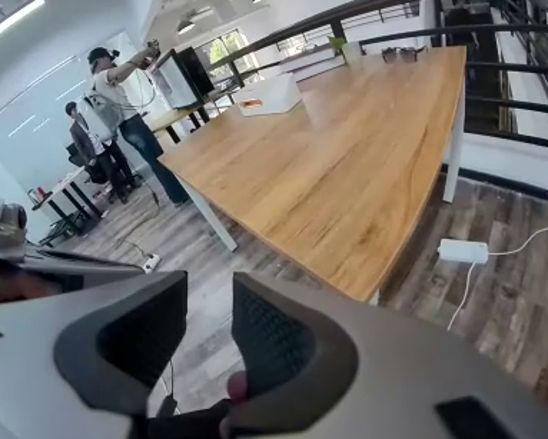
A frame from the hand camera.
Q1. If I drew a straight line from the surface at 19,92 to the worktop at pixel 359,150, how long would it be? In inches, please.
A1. about 169.7 inches

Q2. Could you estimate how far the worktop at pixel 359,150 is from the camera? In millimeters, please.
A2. about 426 millimeters

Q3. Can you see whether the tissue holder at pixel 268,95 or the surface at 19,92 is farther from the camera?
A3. the surface at 19,92

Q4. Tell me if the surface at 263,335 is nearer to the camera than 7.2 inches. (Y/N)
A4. Y

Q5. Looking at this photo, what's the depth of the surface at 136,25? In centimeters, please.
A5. about 214.7 centimeters

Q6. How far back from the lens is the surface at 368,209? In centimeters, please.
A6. about 33.2 centimeters

